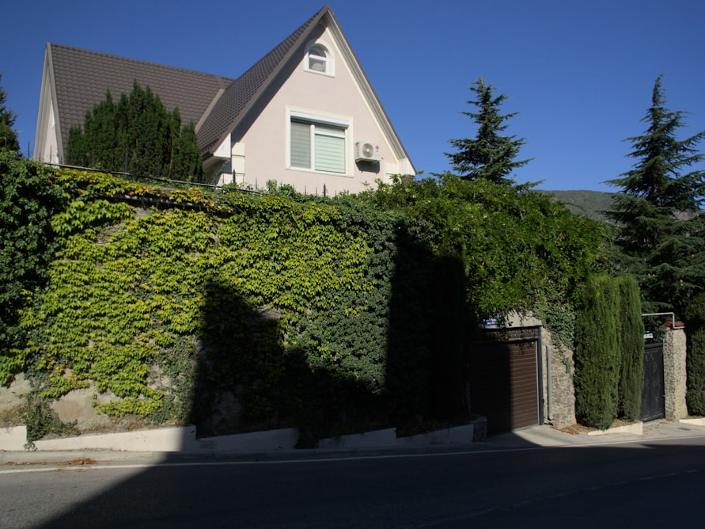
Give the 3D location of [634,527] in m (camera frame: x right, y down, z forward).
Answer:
(2.92, 2.71, 5.62)

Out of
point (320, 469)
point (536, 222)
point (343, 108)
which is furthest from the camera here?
point (343, 108)

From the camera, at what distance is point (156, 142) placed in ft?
39.3

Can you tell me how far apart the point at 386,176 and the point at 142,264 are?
10053mm

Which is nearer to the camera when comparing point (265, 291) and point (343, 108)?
point (265, 291)

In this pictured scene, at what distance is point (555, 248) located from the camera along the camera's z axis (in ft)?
45.0

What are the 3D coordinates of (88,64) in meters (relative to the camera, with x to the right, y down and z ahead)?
(-8.01, -6.06, 16.96)

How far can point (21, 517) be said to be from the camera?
5112 mm

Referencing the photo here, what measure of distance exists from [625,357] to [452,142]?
1336cm

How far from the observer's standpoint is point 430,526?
533cm

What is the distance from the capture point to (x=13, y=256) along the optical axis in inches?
282

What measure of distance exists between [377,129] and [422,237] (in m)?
6.44

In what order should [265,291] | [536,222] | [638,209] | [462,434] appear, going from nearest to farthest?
[265,291] < [462,434] < [536,222] < [638,209]

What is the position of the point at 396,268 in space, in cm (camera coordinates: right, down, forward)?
(86, 8, 1085)

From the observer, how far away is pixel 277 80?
605 inches

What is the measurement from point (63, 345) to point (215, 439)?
2.56 m

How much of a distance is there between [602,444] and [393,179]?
8.30 meters

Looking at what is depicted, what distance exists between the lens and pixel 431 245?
11.8 metres

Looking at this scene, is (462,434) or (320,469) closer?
(320,469)

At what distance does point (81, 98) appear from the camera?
15.5 metres

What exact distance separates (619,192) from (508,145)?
523 centimetres

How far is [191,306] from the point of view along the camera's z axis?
856 cm
